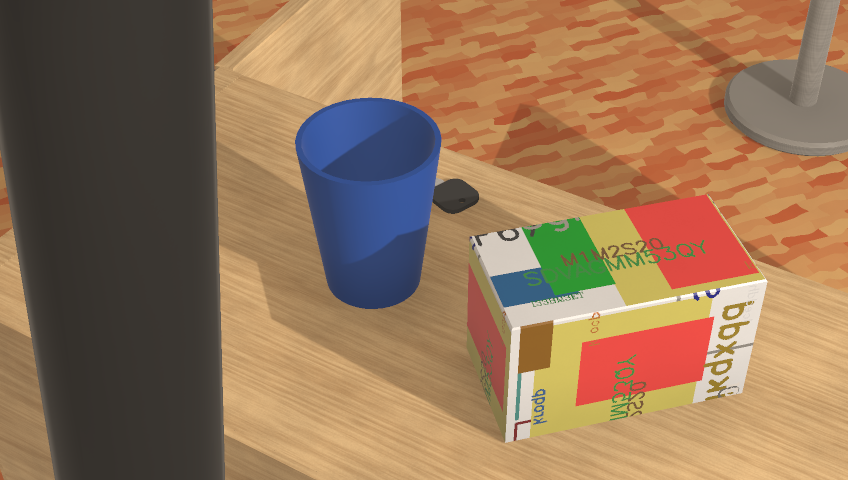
Input: Work out how far pixel x=677, y=115 is from the camera's viewpoint.
Output: 118 cm.
Input: The key @ x=454, y=195 — depth?
Output: 74 cm.
Input: quick q: the cup @ x=370, y=214 under 31 cm from the cam?
Output: No.
Input: If I'm looking through this camera, how far away is the box @ x=610, y=315?
Output: 57 cm.
Input: Distance, the cup @ x=370, y=214 to the box @ x=610, y=315?
Output: 13 cm.
